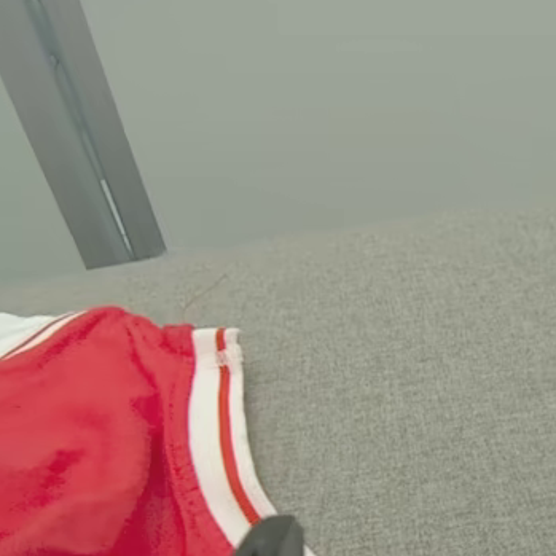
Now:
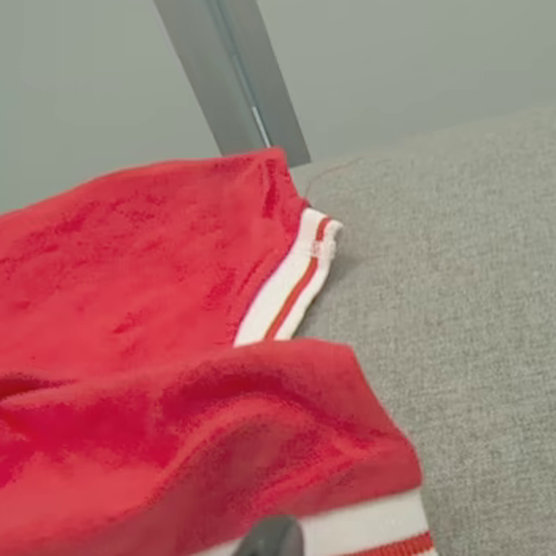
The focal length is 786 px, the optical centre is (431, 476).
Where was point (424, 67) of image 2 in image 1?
[276, 163]
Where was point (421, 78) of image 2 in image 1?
[273, 173]
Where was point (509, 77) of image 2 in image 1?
[358, 178]
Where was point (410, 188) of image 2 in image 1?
[218, 304]
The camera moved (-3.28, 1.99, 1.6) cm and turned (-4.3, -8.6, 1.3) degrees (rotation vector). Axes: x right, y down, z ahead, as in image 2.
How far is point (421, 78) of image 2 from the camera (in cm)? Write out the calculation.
In image 1: (273, 173)
Lens distortion: small
Corrected for the turn = (273, 173) rotated by (4.3, 8.6, -1.3) degrees = (382, 112)
Shift in x = 382 - 421 = -39 px
Pixels from centre = 382 - 431 = -49 px
Depth = (focal length · move right - pixels from centre · move ahead) / shift = (786 · (-3.28) - (-49) · 1.6) / (-39) = (-2578.08 - (-78.4)) / (-39) = -2499.68 / (-39) = 64.1 cm
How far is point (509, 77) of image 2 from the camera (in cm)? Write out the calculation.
In image 1: (358, 178)
Lens distortion: small
Corrected for the turn = (358, 178) rotated by (4.3, 8.6, -1.3) degrees = (468, 110)
Shift in x = 468 - 509 = -41 px
Pixels from centre = 468 - 431 = 37 px
Depth = (focal length · move right - pixels from centre · move ahead) / shift = (786 · (-3.28) - 37 · 1.6) / (-41) = (-2578.08 - 59.2) / (-41) = -2637.28 / (-41) = 64.3 cm
